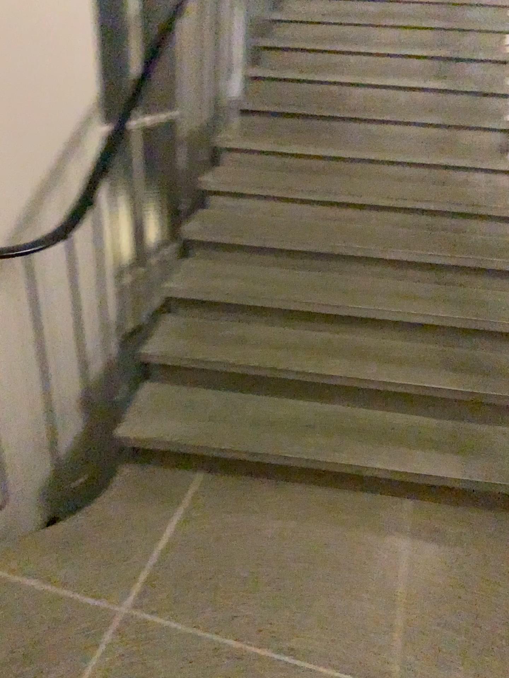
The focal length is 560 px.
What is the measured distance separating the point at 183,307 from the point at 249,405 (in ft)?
1.85

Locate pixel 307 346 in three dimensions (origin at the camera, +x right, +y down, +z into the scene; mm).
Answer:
(220, 62, 2293)

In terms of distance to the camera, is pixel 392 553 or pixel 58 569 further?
pixel 392 553

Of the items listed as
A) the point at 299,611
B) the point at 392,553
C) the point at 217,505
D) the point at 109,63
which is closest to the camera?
the point at 299,611

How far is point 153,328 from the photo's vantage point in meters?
2.34

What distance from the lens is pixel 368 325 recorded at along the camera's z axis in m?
2.41

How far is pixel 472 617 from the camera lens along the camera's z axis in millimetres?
1577

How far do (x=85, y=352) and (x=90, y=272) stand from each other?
39 cm

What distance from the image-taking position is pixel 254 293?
2.45 m

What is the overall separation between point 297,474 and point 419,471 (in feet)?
1.39

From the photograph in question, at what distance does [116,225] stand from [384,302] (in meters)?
1.14

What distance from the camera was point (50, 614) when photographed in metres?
1.51

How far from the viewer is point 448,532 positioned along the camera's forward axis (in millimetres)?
1859

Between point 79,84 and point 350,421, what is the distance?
1.63 m

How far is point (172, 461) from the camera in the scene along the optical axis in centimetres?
209

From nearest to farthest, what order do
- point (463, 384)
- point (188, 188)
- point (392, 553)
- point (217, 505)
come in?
point (392, 553) → point (217, 505) → point (463, 384) → point (188, 188)

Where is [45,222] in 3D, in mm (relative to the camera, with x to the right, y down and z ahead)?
(-763, -400, 2064)

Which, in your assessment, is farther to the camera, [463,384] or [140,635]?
[463,384]

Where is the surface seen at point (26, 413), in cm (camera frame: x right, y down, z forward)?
(-86, 31, 214)

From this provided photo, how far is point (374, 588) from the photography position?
1643 millimetres

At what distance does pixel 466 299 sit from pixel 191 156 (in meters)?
2.11

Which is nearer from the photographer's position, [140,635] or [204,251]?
[140,635]

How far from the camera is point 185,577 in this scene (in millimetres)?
1639
